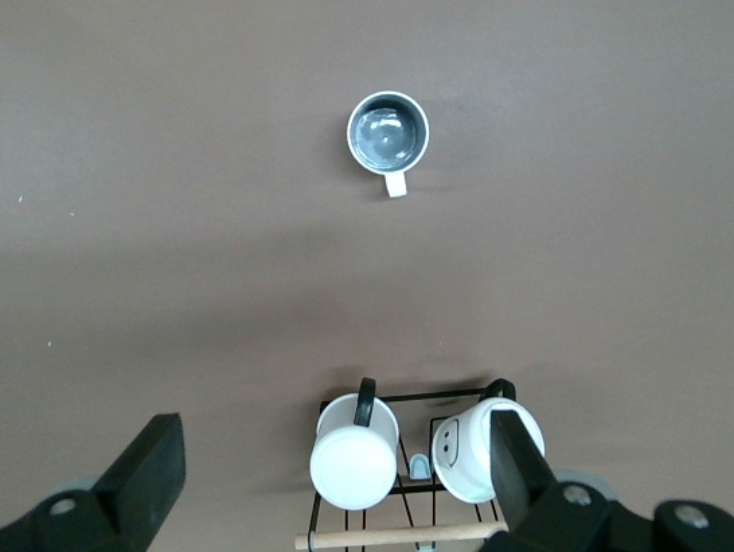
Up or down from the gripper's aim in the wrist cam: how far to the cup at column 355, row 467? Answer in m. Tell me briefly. The cup at column 355, row 467 is 0.206 meters down.
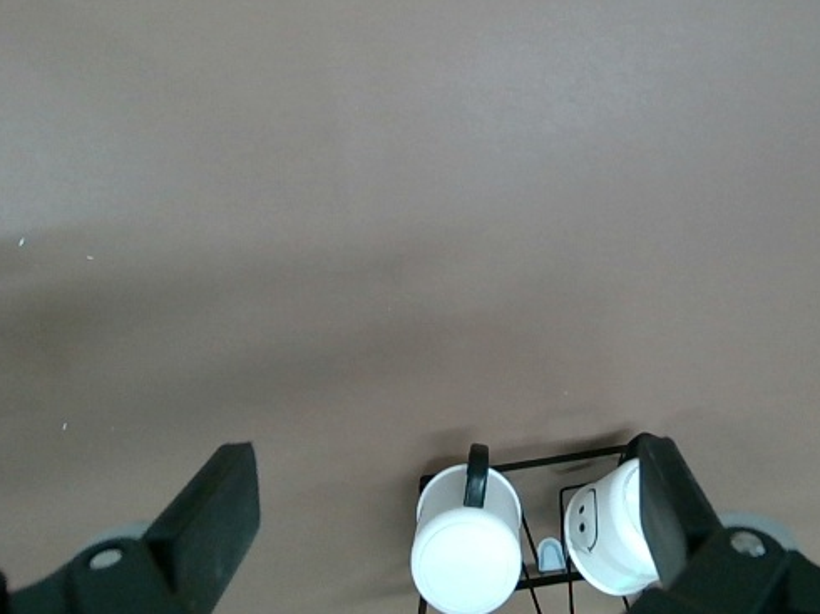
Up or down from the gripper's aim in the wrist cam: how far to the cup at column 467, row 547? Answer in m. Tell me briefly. The cup at column 467, row 547 is 0.227 meters down.
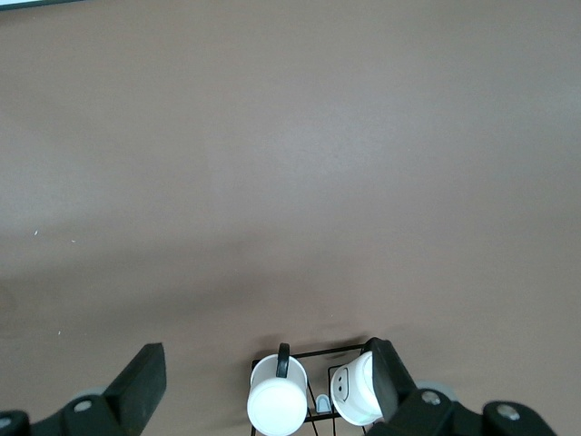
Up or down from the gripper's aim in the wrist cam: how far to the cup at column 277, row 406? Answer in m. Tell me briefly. The cup at column 277, row 406 is 0.236 meters down.
